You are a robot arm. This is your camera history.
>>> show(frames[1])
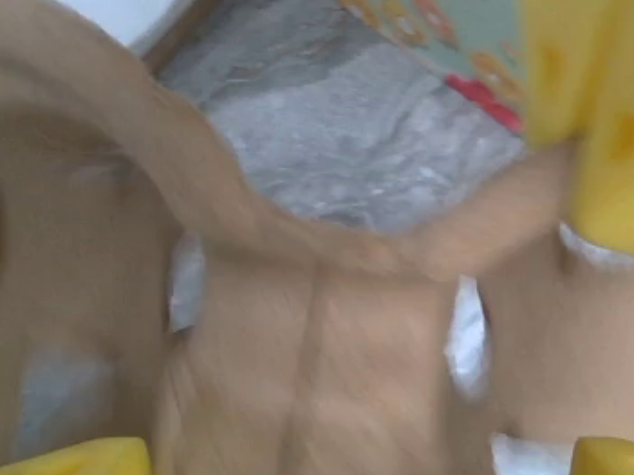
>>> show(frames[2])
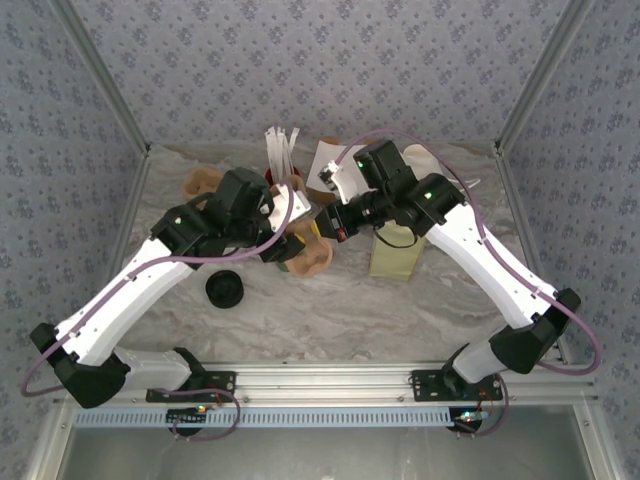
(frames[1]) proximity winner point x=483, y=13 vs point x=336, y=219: point x=483, y=13
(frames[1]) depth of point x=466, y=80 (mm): 403
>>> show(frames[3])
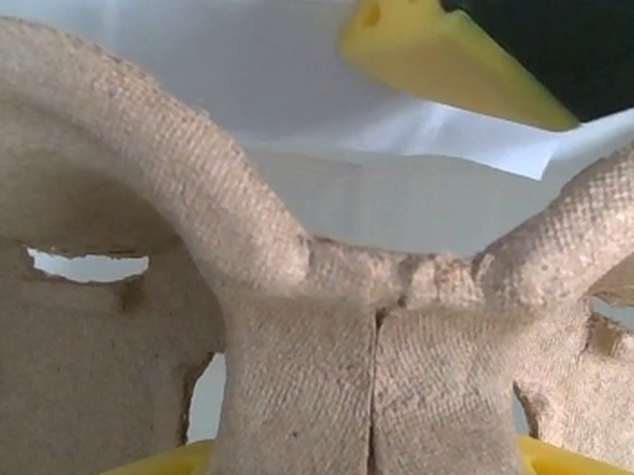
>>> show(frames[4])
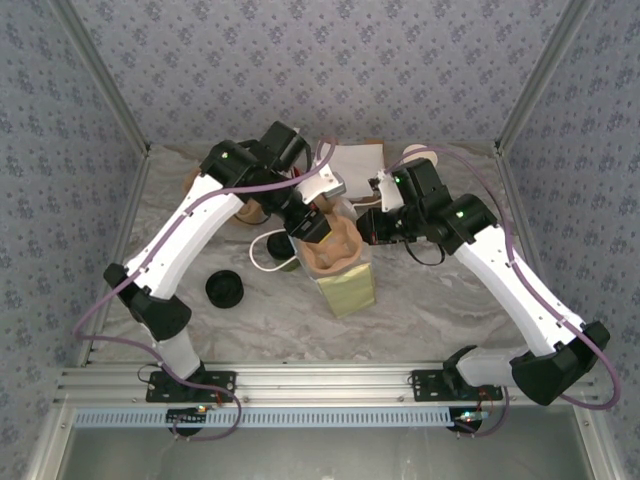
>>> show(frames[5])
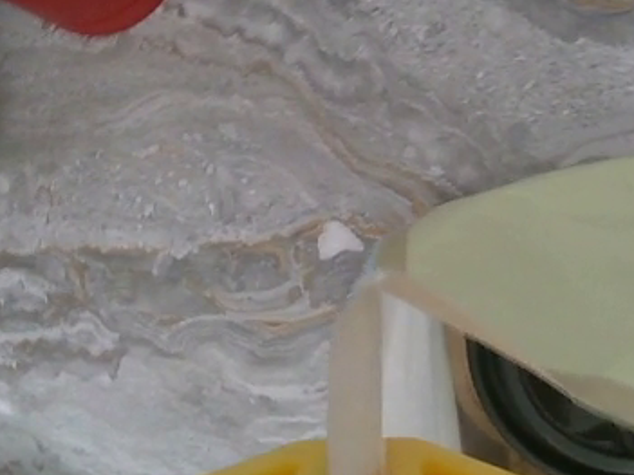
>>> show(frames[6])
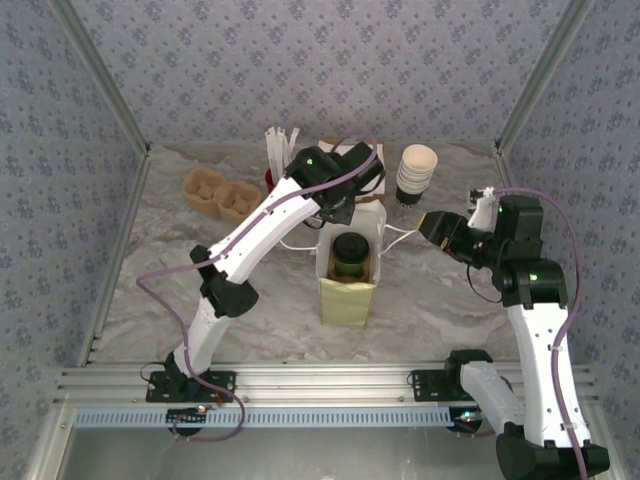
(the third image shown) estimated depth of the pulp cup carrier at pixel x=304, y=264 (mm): 63
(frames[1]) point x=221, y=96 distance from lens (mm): 450
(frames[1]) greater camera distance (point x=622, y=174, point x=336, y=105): point x=336, y=105
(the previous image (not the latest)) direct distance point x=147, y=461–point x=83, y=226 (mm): 123
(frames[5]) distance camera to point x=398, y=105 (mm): 332
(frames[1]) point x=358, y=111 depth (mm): 429
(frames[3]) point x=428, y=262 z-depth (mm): 62
